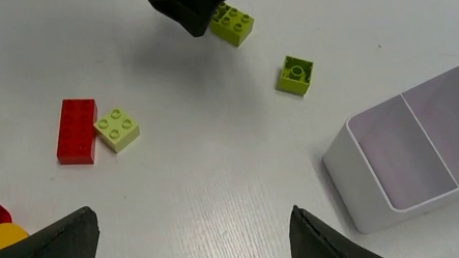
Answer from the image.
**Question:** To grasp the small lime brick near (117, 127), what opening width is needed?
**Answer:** 0.035 m

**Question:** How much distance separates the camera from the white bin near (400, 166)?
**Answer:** 0.374 m

